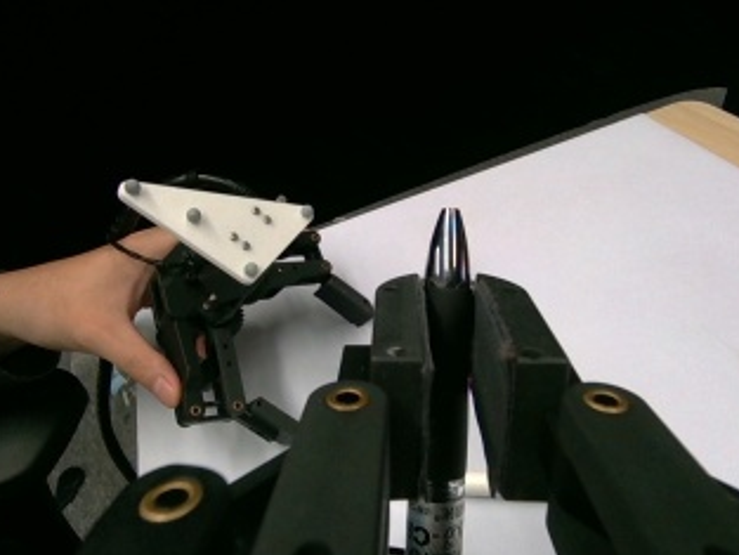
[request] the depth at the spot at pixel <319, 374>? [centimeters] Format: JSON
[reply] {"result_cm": 34.4}
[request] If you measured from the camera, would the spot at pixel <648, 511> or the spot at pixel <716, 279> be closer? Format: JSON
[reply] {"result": "spot at pixel <648, 511>"}
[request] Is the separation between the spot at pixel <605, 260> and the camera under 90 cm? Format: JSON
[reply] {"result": true}
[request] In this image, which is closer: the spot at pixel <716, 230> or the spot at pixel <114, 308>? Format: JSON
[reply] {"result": "spot at pixel <114, 308>"}
